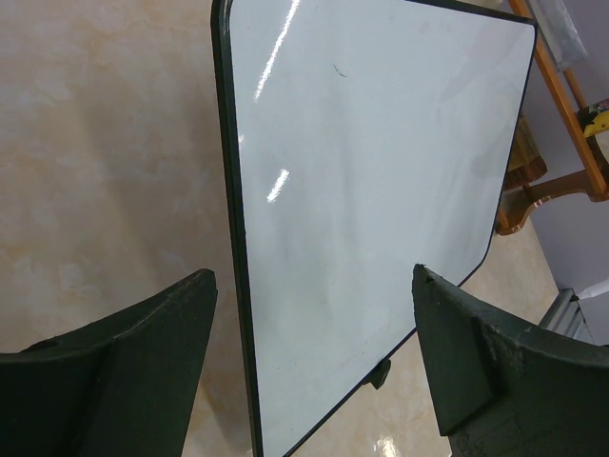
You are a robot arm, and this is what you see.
Report the distance the whiteboard near 368,111 lies ahead of the fingertips along the gripper's heading. (in centimetres) Format: JSON -> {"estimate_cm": 11.1}
Is the tool tip left of the whiteboard near 368,111? Format: JSON -> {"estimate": true}
